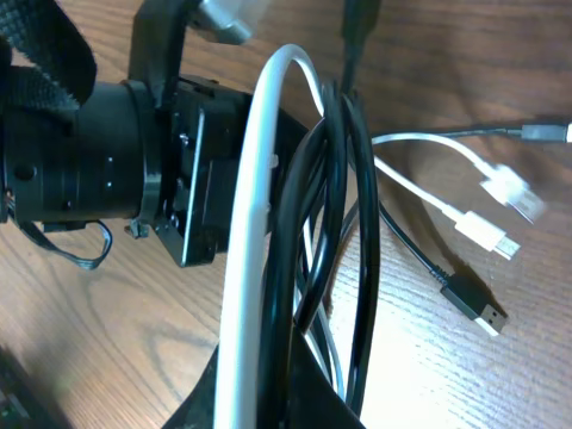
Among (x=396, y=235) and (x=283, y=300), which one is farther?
(x=396, y=235)

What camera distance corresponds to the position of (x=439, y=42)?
230mm

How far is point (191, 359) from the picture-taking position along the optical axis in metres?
0.317

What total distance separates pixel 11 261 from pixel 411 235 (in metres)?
0.507

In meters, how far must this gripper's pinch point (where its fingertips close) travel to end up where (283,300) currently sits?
0.027

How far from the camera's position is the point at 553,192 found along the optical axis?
20.1 centimetres

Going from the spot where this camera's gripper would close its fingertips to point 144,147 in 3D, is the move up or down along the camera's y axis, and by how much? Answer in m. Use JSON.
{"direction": "up", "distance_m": 0.059}

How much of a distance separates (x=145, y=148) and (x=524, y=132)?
0.613 ft

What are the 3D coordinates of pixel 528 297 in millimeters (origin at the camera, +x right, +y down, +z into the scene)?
(122, 42, 204)

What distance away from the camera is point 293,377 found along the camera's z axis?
0.069 meters

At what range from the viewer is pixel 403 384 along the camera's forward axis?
23.2 cm

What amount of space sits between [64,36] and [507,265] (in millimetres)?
219

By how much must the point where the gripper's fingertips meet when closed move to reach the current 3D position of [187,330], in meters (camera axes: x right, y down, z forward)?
(-0.075, 0.063, 0.225)

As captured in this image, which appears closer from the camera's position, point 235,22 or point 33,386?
point 235,22

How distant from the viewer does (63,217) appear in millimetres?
131

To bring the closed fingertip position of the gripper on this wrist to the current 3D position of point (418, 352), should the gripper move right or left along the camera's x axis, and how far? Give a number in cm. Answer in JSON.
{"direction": "right", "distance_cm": 8.4}

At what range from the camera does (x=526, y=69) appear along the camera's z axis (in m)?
0.209

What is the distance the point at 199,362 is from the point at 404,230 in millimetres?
196

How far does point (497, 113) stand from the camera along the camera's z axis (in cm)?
21.4

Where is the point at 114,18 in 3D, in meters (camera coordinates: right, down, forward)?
(-0.179, -0.206, 0.389)

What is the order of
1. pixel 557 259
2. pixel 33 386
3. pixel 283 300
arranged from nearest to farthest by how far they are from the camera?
pixel 283 300 → pixel 557 259 → pixel 33 386

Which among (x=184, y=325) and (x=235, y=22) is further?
(x=184, y=325)

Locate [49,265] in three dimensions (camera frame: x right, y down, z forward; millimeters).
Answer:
(-280, 60, 435)

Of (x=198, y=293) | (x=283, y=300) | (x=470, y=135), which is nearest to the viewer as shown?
(x=283, y=300)

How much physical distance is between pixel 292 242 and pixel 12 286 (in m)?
0.545

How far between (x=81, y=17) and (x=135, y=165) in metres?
0.396

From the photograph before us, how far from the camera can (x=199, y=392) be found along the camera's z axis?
63 mm
